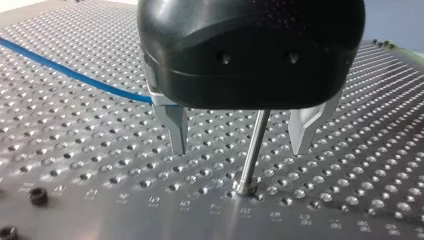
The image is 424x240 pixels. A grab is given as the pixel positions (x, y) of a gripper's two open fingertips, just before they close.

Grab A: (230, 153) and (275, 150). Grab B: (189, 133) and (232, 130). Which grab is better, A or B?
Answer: A

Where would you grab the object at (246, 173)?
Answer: [[247, 142], [261, 165]]

